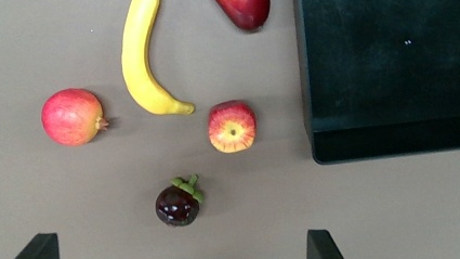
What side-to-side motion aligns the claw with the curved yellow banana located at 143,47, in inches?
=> 3.2 inches to the left
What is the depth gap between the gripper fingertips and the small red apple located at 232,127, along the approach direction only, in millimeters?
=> 372 millimeters
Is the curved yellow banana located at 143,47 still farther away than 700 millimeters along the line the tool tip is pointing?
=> no
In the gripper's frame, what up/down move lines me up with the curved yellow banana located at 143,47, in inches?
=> 2.9 inches up
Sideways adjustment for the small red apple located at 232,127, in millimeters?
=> 35 millimeters to the right
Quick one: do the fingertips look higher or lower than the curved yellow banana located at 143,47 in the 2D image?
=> lower
